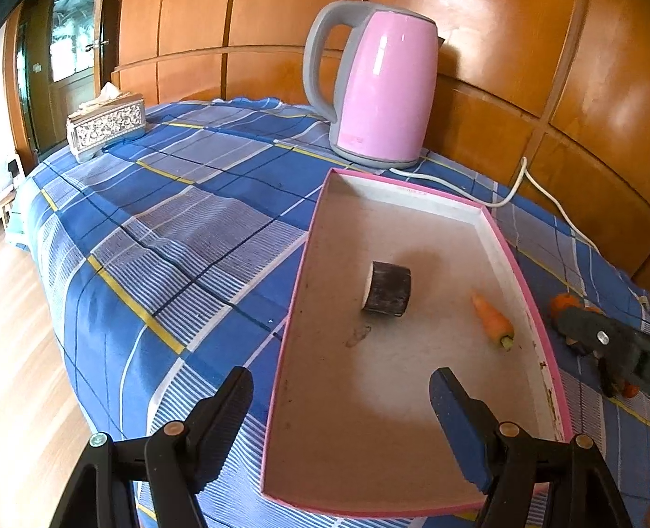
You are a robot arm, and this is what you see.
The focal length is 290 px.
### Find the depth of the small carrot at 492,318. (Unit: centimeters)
18.6 cm

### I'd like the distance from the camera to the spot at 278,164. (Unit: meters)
0.369 m

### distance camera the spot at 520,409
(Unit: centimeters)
14.8 cm

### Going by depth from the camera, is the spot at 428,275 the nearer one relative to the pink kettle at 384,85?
yes

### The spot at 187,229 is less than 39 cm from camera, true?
yes

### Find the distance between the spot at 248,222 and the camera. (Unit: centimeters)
26.5 cm

